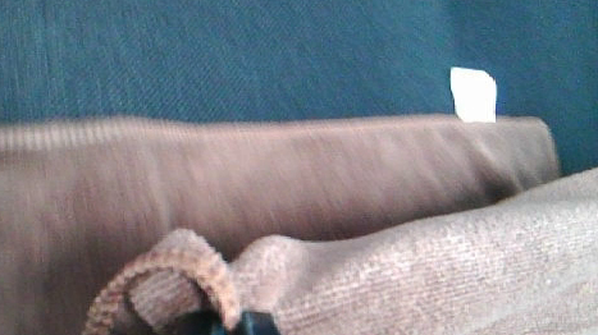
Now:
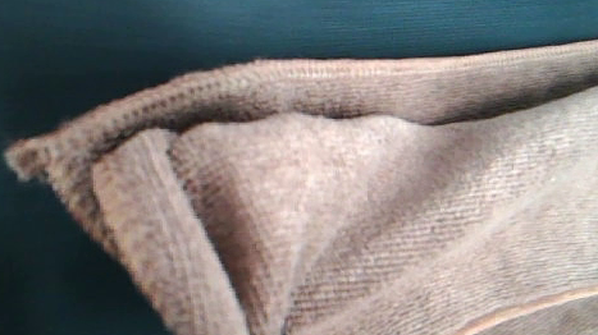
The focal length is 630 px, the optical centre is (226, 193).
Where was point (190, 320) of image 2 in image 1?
moved
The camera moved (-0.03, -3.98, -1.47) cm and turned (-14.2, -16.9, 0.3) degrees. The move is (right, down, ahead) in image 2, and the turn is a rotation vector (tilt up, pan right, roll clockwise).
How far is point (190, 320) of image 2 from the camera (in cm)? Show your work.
Match in image 1: it moved, so can't triangulate
Depth by eye: about 9.5 cm
